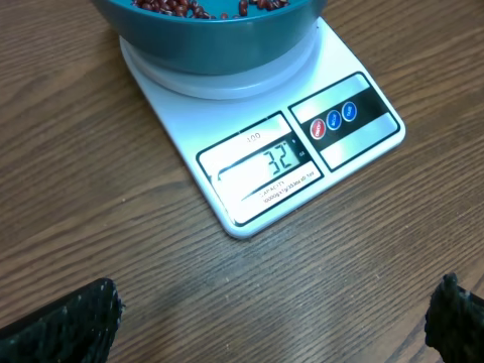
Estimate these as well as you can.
(1) Measured only along the gripper's pointing direction, how far away from the fingertips is the blue bowl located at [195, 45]?
A: 0.220 meters
B: 0.073 meters
C: 0.153 meters
D: 0.106 meters
Solution: D: 0.106 meters
(2) How far must the jaws travel forward to reach the level of the scale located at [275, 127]?
A: 0.147 meters
B: 0.079 meters
Solution: A: 0.147 meters
(3) How far is the blue bowl from the tool's pointing line, up or down, in the wrist camera image?
A: 0.062 meters up
B: 0.062 meters down
Solution: A: 0.062 meters up
(4) Whether the blue bowl is to the gripper's right.
A: Yes
B: No
Solution: B: No
